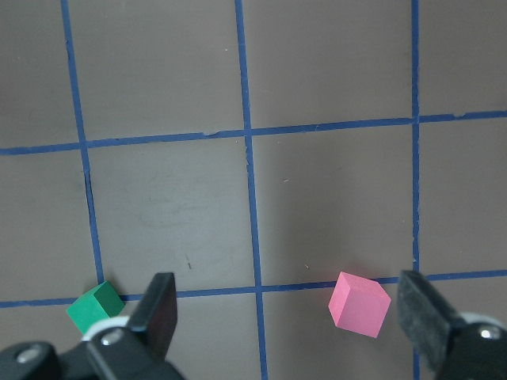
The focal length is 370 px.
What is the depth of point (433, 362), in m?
0.112
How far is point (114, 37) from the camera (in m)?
0.509
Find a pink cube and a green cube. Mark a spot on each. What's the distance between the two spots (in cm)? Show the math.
Pink cube: at (360, 302), depth ~ 49.5 cm
Green cube: at (99, 304), depth ~ 51.7 cm
Gap across the image ~ 35.8 cm
Depth gap = 51.7 - 49.5 = 2.2 cm
Straight-line distance = sqrt(gap across the image**2 + depth gap**2) = sqrt(35.8**2 + 2.2**2) = 35.9 cm
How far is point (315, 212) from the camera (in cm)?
54.6
